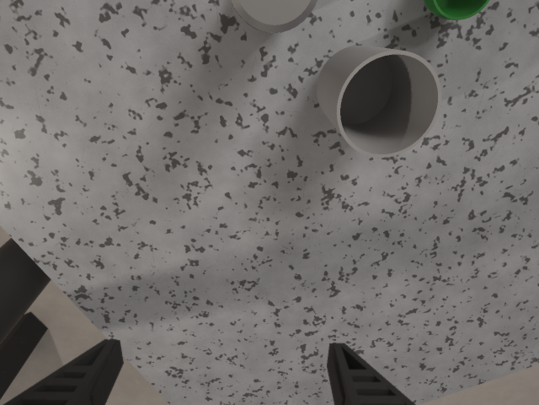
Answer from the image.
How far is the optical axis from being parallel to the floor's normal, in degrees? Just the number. 26
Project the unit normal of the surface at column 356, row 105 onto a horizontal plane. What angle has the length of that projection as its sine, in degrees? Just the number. 0
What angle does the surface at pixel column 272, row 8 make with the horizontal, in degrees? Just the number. 0
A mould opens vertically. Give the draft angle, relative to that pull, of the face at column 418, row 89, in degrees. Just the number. 1
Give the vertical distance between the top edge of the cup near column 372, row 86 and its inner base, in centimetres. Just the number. 9.3
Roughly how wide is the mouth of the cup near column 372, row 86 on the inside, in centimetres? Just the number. 7.2
